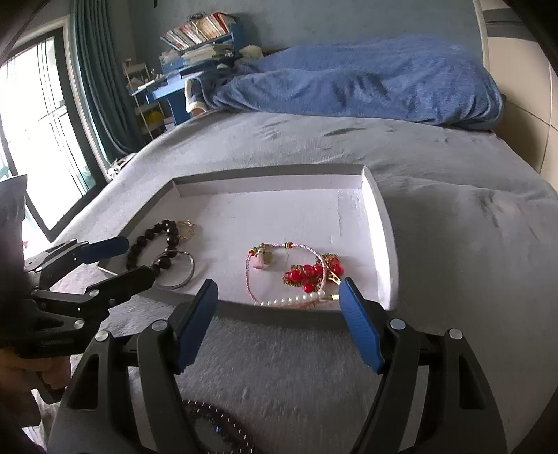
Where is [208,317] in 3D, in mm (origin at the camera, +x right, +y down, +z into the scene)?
(-33, 43, 95)

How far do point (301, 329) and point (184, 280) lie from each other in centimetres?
12.3

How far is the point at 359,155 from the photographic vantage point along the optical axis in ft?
1.162

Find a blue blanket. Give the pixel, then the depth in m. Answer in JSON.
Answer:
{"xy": [366, 80], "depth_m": 0.606}

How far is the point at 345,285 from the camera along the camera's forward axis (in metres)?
0.106

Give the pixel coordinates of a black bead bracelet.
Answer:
(144, 240)

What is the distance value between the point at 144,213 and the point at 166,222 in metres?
0.050

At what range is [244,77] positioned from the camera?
0.798 m

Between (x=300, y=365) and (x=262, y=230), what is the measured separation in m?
0.146

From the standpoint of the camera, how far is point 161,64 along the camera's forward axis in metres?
1.257

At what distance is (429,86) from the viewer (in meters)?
0.474

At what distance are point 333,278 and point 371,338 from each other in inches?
3.90

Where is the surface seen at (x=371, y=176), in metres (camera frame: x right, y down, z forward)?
(0.107, -0.059, 0.220)

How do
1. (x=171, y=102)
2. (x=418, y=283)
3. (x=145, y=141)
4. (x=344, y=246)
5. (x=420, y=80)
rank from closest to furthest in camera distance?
(x=418, y=283) < (x=344, y=246) < (x=420, y=80) < (x=171, y=102) < (x=145, y=141)

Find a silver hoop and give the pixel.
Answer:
(181, 271)

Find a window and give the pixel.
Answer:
(31, 133)

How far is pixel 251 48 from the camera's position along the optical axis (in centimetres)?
113.2

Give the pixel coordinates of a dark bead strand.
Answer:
[216,419]

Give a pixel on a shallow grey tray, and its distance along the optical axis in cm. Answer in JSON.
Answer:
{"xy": [380, 224], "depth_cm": 17.6}

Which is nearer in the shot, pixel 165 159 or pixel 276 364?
pixel 276 364

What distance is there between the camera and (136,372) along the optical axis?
12.4 centimetres

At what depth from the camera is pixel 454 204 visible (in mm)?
215

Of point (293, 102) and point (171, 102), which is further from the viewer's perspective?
point (171, 102)
